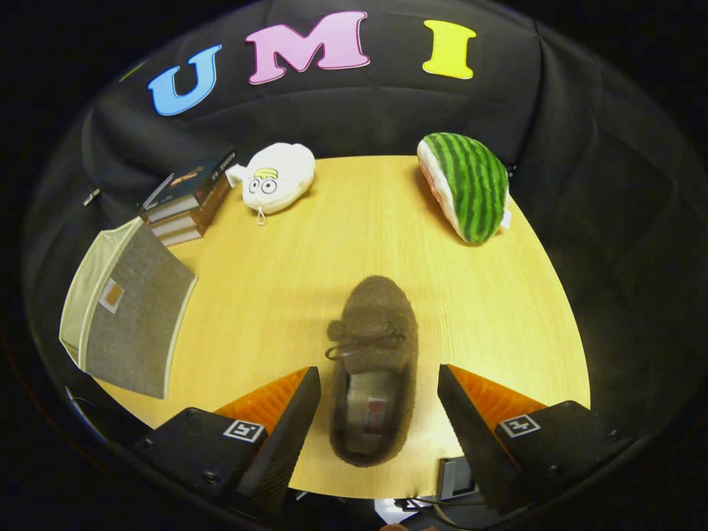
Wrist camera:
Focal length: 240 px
1. If I'm looking through this camera, how far away is the wooden table located at x=507, y=310? Reply in plain English.
About 10.7 inches from the camera.
2. If I'm looking through this camera, how far away is the brown fuzzy shoe located at x=374, y=369? Reply in plain English.
About 7.8 inches from the camera.
3. If I'm looking through this camera, how far away is point x=456, y=158? Reply in plain English.
About 12.8 inches from the camera.
4. If I'm looking through this camera, how far away is point x=479, y=350? Reply in plain English.
About 9.6 inches from the camera.
5. If I'm looking through this camera, how far away is point x=574, y=234? Reply in plain English.
About 19.3 inches from the camera.
6. If I'm looking through this camera, how far away is point x=298, y=265? Reply in plain English.
About 14.6 inches from the camera.
7. Please give distance of the brown fuzzy shoe located at x=374, y=369 from the wooden table located at x=507, y=310. Reply in plain English.
Roughly 8.0 inches in a straight line.
